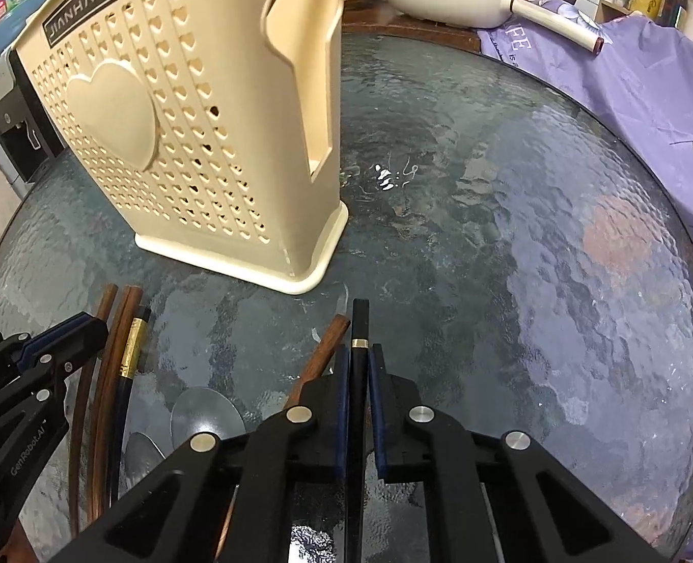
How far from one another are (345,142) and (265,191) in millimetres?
144

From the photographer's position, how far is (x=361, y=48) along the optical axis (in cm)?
34.9

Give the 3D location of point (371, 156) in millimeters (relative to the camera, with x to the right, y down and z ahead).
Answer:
(17, -88, 206)

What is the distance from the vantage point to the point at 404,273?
0.155 meters

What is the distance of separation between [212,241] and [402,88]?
0.814 ft

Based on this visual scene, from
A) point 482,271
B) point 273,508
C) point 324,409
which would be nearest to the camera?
point 273,508

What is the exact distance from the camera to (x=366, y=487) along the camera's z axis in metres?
0.106

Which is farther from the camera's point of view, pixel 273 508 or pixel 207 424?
pixel 207 424

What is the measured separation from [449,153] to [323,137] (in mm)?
130

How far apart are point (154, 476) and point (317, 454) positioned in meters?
0.041

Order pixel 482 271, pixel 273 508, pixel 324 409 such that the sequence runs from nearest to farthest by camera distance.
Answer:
pixel 273 508
pixel 324 409
pixel 482 271

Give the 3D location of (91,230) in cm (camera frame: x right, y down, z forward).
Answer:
(-20.7, -3.9, 18.9)

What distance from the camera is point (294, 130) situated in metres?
0.085

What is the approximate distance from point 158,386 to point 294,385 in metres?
0.071

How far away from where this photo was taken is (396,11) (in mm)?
487

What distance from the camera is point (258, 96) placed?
0.066 m

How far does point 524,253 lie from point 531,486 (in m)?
0.141

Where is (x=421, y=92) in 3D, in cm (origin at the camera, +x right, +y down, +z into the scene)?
(7.3, -18.7, 26.3)

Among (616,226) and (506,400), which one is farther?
(616,226)

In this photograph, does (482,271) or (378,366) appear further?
(482,271)

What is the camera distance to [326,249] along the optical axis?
15.5 centimetres

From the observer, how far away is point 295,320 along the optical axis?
0.145 metres

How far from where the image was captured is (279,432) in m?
0.072
